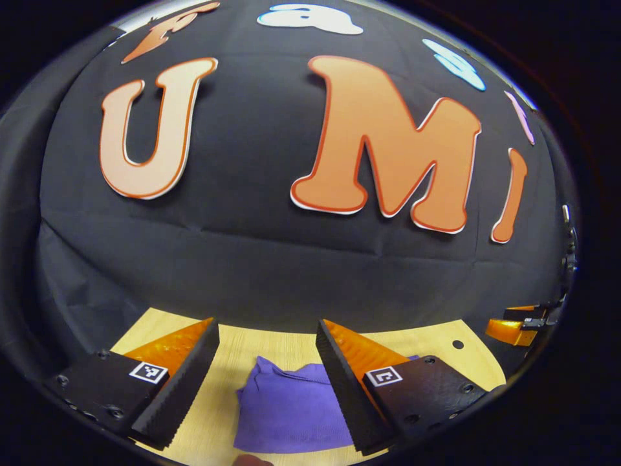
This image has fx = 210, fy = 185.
- Of the point at <432, 331> and the point at <167, 126>, which has the smaller depth? Format: JSON
- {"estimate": "point at <167, 126>"}
- Is the black cloth wall near <269, 259> more distant from the camera than 20 inches? Format: JSON
- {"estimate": false}
- distance from camera to the point at <118, 147>? (in inches) Format: JSON
- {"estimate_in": 6.6}
- How far is the black cloth wall near <269, 259> located from the point at <264, 160>? (in inches) Format: JSON
- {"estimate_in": 6.1}
- please estimate depth for the point at <198, 166>
(in inches) Format: JSON
- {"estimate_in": 8.6}
- Of the two, the point at <264, 160> and the point at <148, 321>, which is closest to the camera? Format: JSON
- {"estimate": "point at <264, 160>"}
- Say the depth of the point at <162, 329>. (in inches) Format: JSON
- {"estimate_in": 12.6}
